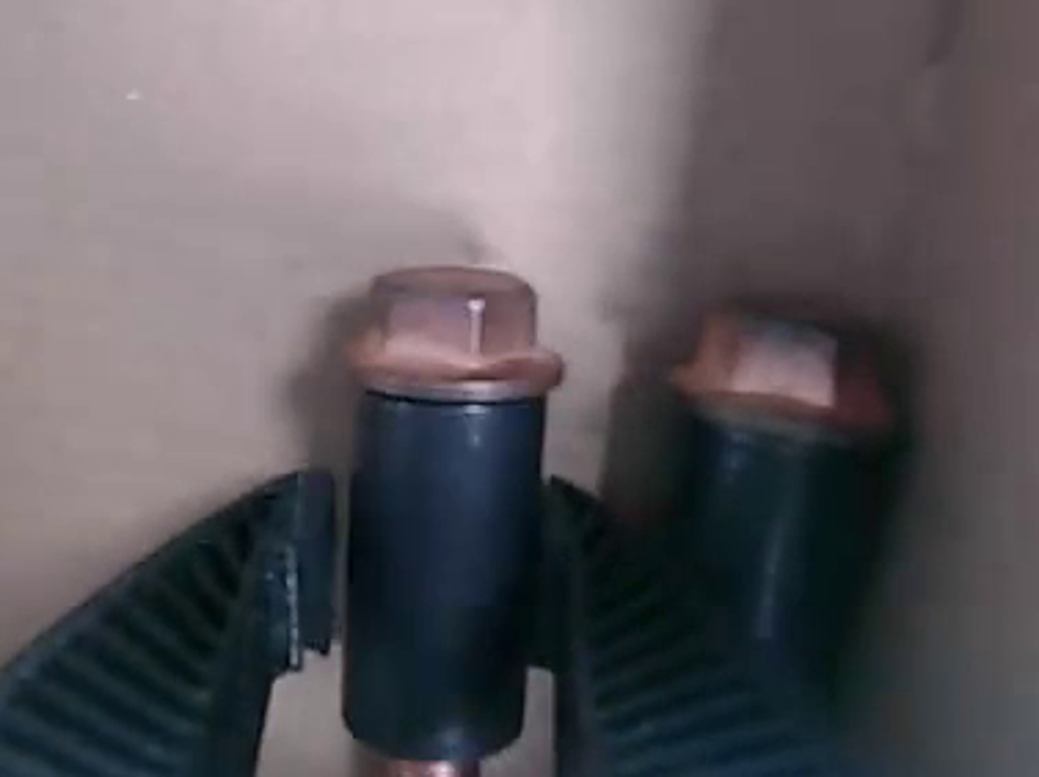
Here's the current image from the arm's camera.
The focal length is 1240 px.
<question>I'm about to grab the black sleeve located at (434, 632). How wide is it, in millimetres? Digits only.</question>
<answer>19</answer>
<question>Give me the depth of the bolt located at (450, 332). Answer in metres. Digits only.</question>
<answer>0.114</answer>
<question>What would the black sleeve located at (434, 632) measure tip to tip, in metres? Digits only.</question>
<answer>0.035</answer>
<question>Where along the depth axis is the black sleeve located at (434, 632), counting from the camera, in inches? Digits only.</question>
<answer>4.7</answer>
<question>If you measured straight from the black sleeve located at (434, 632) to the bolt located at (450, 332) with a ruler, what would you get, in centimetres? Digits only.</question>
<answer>2.9</answer>
